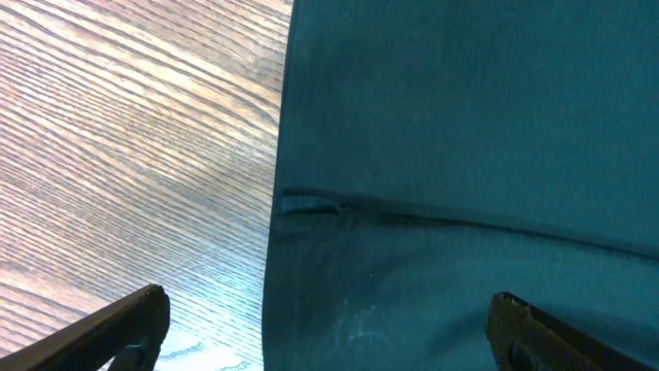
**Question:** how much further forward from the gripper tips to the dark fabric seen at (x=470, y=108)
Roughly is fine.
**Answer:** 0.12 m

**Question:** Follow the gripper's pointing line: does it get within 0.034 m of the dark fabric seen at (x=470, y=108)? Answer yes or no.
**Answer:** No

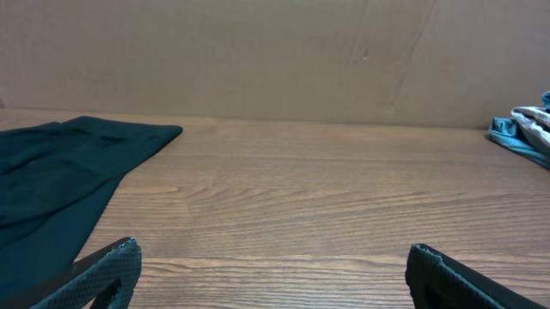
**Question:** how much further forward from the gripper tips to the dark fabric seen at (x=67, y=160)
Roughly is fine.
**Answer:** 0.28 m

